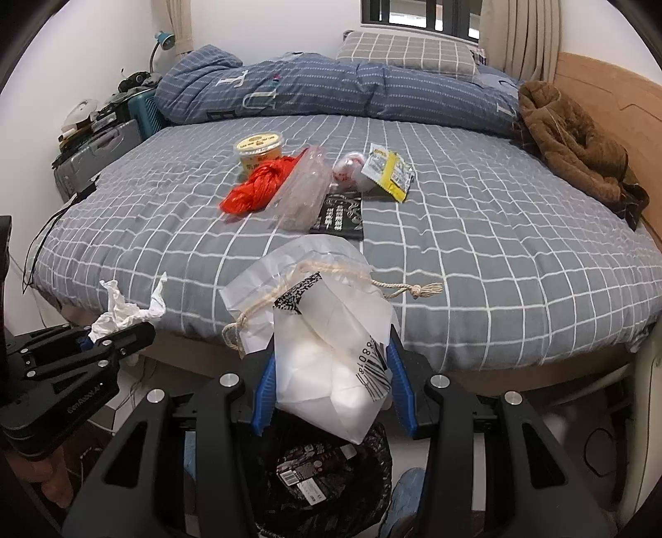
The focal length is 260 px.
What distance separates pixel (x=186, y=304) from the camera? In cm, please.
I'd say 24.4 centimetres.
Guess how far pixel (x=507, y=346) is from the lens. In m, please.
It's roughly 0.220 metres from the lens.
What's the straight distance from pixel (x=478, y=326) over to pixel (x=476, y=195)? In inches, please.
Estimated: 10.2 inches.
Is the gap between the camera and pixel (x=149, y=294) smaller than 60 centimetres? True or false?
True
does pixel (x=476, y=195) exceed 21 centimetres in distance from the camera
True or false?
True
